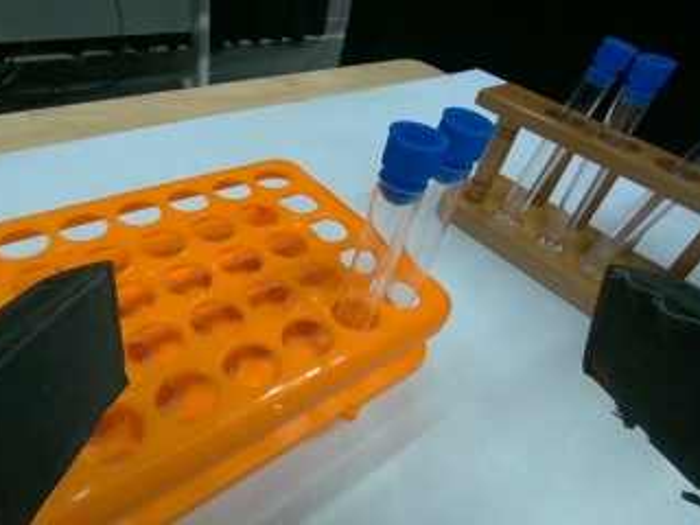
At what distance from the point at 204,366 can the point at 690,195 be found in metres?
0.22

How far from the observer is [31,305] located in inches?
2.52

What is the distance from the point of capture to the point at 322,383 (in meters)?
0.15

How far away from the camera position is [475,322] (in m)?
0.26

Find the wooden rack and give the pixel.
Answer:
[611, 187]

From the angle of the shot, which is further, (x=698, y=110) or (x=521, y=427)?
(x=698, y=110)

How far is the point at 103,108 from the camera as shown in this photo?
0.39 meters

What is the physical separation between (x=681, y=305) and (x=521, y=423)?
0.16 m

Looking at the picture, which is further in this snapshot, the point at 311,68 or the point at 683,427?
the point at 311,68

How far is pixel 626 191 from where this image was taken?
419 millimetres

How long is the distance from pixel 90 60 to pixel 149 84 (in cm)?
29.4

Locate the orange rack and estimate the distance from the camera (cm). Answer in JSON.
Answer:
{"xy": [206, 329], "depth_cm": 15.8}

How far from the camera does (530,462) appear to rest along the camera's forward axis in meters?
0.20

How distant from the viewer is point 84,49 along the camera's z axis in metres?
1.80

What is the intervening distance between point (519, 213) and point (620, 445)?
5.62 inches

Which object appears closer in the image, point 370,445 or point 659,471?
point 370,445

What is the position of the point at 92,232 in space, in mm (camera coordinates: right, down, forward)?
(-110, -13, 193)

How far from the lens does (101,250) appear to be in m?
0.17

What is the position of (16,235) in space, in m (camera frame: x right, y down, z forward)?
(-0.128, -0.010, 0.169)
